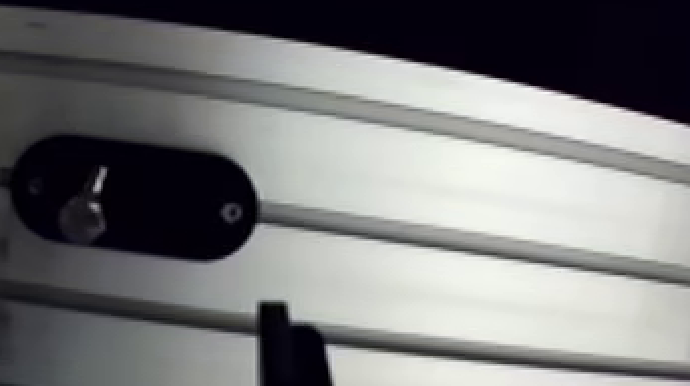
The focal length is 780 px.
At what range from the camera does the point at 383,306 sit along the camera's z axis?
0.34 metres

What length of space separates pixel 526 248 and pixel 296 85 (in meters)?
0.13

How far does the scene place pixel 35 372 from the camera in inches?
12.60

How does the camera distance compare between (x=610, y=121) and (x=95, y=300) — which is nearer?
(x=95, y=300)

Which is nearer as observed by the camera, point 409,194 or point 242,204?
point 242,204

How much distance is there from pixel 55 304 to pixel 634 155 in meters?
0.28

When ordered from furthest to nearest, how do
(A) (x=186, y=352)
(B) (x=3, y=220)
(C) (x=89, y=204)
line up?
(A) (x=186, y=352)
(B) (x=3, y=220)
(C) (x=89, y=204)

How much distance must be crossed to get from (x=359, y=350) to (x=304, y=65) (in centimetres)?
12.9

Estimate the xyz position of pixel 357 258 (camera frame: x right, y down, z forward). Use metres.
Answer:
(0.005, 0.028, 0.337)

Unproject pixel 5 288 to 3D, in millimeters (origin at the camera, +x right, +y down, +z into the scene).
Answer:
(-151, 42, 319)

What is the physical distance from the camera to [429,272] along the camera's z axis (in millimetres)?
344

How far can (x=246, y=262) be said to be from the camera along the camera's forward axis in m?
0.33

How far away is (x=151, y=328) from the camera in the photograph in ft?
1.07

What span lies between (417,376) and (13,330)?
186 mm

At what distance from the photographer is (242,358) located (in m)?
0.33

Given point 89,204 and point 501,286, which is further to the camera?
point 501,286

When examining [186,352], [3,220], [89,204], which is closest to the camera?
[89,204]

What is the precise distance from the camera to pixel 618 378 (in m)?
0.37

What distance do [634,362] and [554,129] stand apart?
13.2 cm

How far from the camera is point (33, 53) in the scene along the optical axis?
302mm

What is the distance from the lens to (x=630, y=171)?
355 mm

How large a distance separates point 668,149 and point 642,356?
104 mm

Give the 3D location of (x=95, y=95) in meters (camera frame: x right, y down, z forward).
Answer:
(-0.103, -0.042, 0.310)
